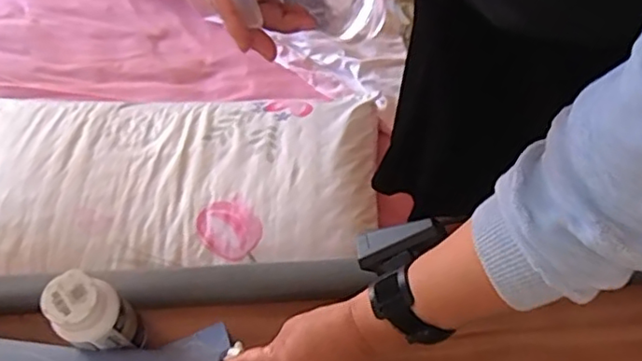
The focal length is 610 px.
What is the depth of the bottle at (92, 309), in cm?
47.9
